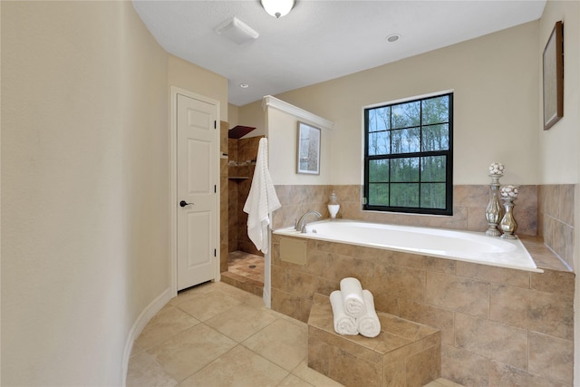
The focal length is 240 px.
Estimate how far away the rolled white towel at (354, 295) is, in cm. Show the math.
Endpoints: (348, 277), (357, 318)
Actual size ≈ 26.2 cm
Apparent size = √((357 − 348)² + (318 − 277)²) = 42 px
Depth = focal length × actual size / apparent size = 240 × 26.2 / 42 = 149.7 cm
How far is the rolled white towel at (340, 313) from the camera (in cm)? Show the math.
Endpoints: (339, 290), (346, 335)
Actual size ≈ 28.2 cm
Apparent size = √((346 − 339)² + (335 − 290)²) = 46 px
Depth = focal length × actual size / apparent size = 240 × 28.2 / 46 = 147.1 cm
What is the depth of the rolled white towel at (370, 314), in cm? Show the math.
Endpoints: (362, 290), (374, 337)
Actual size ≈ 29.4 cm
Apparent size = √((374 − 362)² + (337 − 290)²) = 49 px
Depth = focal length × actual size / apparent size = 240 × 29.4 / 49 = 144.0 cm
